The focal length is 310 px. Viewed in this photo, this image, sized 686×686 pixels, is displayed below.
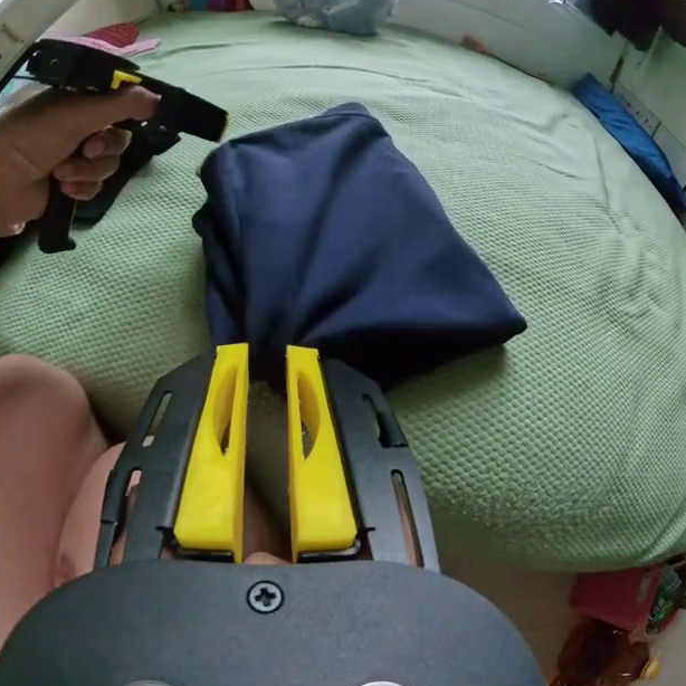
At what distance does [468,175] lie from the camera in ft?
1.39

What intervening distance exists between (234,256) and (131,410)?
184 mm

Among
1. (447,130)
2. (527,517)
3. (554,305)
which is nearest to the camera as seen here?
(527,517)

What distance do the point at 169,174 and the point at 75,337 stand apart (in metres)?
0.26

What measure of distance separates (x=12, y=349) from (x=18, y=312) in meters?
0.05

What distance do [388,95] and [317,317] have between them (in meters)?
0.55

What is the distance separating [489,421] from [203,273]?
318mm

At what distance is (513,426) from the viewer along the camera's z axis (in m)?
0.27

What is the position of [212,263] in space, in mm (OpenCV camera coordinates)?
(-123, -79, 275)

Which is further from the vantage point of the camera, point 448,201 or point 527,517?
point 448,201

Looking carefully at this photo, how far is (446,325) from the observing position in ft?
0.92

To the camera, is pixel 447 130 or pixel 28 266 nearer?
pixel 28 266

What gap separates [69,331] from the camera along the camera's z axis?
26.2cm

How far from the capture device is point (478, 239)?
1.197ft

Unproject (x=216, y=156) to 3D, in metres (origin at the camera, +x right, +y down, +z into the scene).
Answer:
(-0.129, -0.206, 0.286)

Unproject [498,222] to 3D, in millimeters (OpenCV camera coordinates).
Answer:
(213, -158, 381)

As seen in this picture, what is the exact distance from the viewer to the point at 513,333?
11.39 inches

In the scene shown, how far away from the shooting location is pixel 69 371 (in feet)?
0.82

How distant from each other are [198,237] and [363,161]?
225mm

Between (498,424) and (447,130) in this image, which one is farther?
(447,130)

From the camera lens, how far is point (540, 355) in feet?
1.00

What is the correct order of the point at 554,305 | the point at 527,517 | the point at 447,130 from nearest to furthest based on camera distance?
1. the point at 527,517
2. the point at 554,305
3. the point at 447,130

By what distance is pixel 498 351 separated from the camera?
0.30 metres
